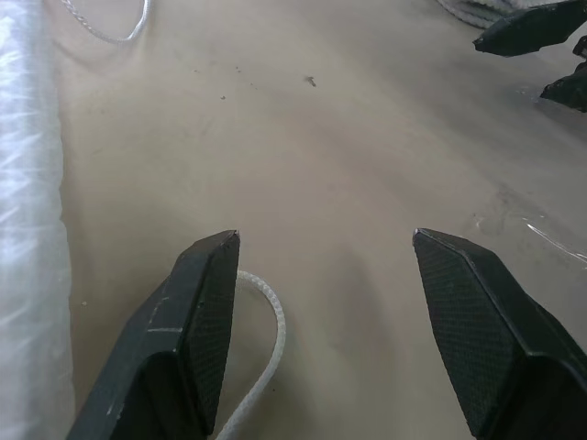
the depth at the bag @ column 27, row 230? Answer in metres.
0.083 m

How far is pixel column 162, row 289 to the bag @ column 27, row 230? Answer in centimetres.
4.0 cm

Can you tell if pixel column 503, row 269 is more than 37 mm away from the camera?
yes

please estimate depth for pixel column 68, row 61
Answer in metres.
0.145 m

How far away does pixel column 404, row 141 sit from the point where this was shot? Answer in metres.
0.182 m

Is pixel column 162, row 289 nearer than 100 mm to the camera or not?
yes

